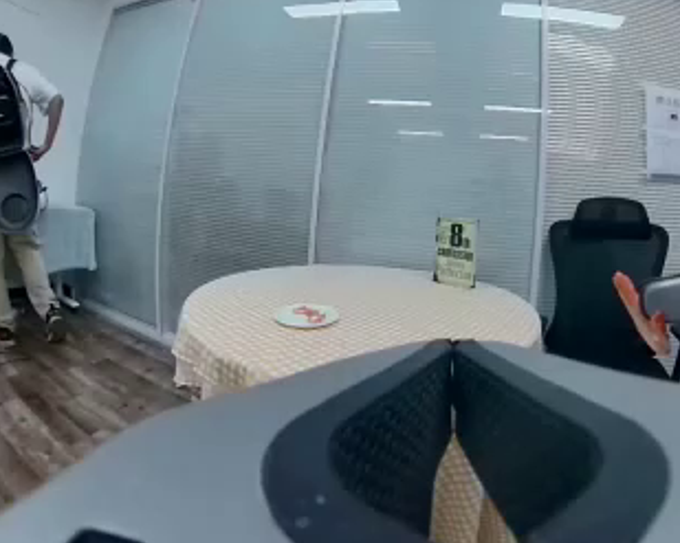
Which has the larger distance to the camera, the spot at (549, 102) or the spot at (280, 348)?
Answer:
The spot at (549, 102).
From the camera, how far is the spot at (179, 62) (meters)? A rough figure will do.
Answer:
1.9 meters.
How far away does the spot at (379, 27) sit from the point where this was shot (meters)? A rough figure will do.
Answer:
1.4 meters.
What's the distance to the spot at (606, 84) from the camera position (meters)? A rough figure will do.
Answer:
1.0 meters.
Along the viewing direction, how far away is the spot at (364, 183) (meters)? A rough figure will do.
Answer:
1.6 meters.
